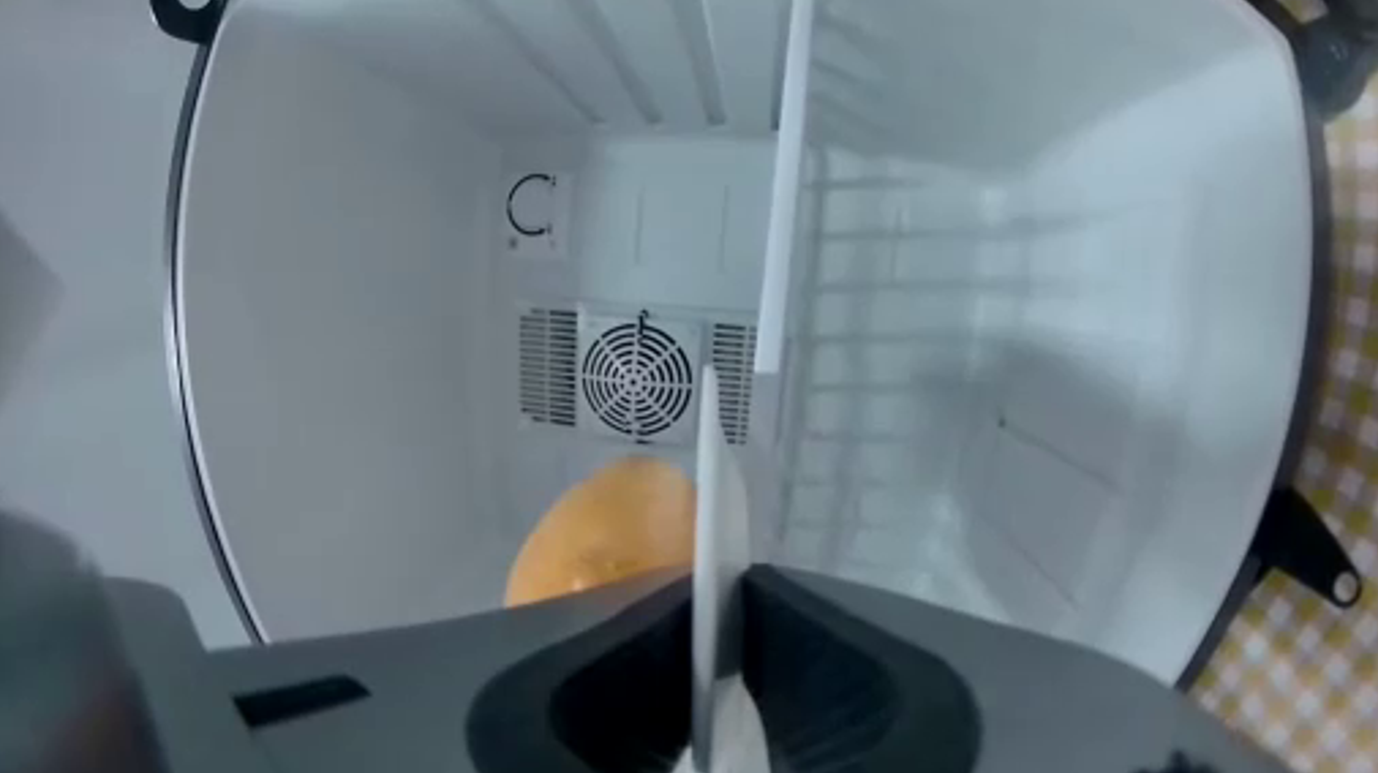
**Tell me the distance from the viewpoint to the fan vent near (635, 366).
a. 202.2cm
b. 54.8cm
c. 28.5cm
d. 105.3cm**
c. 28.5cm

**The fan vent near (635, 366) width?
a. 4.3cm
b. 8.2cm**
b. 8.2cm

